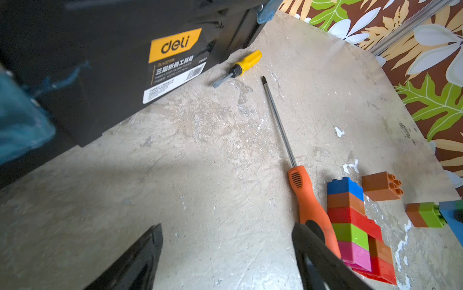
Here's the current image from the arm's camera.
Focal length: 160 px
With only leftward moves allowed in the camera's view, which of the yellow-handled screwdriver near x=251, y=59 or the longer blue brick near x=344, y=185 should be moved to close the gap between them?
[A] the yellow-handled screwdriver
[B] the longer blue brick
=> [B]
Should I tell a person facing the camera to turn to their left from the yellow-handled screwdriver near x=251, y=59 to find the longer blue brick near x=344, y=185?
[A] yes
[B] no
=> [A]
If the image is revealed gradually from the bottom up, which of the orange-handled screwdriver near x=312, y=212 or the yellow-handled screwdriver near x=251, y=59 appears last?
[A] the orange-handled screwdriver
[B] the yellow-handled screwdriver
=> [B]
